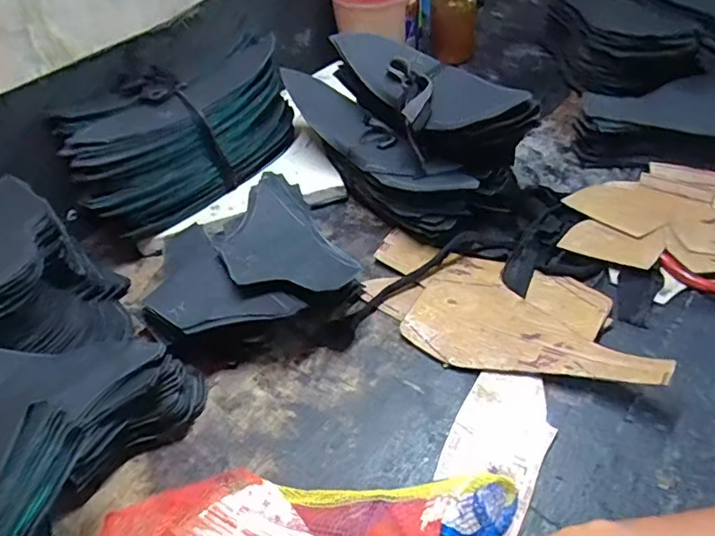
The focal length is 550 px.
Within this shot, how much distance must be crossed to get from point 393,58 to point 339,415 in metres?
0.343

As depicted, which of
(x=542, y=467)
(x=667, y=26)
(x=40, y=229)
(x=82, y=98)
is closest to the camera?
(x=542, y=467)

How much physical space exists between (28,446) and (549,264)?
41.2 cm

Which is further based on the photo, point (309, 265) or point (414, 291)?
point (414, 291)

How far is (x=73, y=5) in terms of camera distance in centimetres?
55.3

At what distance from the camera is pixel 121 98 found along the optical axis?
0.562 meters

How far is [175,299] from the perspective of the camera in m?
0.445

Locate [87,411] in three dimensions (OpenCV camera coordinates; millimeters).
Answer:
(-186, 99, 381)

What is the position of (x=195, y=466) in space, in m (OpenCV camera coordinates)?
(-0.119, 0.146, 0.404)

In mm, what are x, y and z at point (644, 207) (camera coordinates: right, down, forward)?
(271, -57, 514)

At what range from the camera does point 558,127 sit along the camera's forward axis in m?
0.654

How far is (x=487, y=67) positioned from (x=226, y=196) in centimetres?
44.1

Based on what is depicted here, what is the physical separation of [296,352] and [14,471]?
21.6 centimetres

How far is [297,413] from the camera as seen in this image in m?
0.425

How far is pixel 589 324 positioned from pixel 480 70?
48.3cm

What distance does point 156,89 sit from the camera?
547 mm

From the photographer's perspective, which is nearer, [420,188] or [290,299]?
[290,299]

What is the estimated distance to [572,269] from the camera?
0.489 metres

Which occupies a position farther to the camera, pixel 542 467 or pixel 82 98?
pixel 82 98

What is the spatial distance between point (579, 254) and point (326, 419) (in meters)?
0.266

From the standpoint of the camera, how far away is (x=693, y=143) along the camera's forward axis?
1.824 feet

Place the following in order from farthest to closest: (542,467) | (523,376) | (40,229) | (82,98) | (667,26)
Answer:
(667,26), (82,98), (40,229), (523,376), (542,467)

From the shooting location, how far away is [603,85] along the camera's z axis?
0.655 m
